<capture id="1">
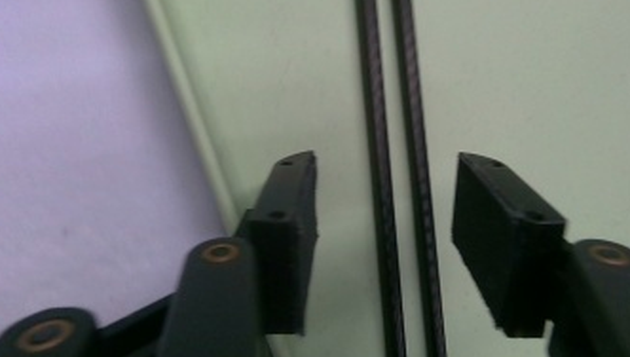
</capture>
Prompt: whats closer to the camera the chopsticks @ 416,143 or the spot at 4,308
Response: The spot at 4,308 is the nearer one.

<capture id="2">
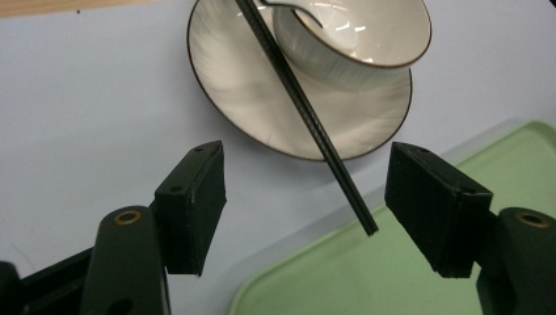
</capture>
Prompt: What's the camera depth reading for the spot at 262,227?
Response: Close to 194 mm.

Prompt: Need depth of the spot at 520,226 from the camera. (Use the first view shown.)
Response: The depth is 70 mm.

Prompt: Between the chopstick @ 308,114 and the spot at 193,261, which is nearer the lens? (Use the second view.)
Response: The closer one is the spot at 193,261.

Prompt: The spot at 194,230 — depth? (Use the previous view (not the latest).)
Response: 104 mm from the camera.

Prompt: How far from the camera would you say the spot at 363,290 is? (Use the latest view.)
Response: 194 mm, roughly.

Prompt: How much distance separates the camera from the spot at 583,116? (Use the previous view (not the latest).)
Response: 154 mm.

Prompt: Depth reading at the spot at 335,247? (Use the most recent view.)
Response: Maybe 198 mm.

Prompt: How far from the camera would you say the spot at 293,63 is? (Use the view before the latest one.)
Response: It's roughly 115 mm from the lens.

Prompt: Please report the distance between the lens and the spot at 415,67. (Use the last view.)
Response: Close to 293 mm.

